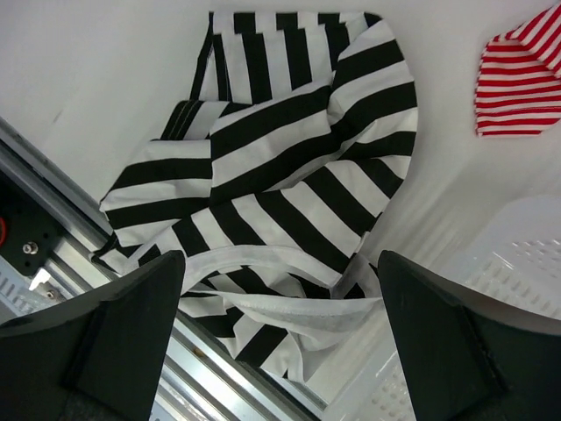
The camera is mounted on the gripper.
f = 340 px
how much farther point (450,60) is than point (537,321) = 219mm
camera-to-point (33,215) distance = 361mm
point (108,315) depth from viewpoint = 87mm
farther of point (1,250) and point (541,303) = Point (1,250)
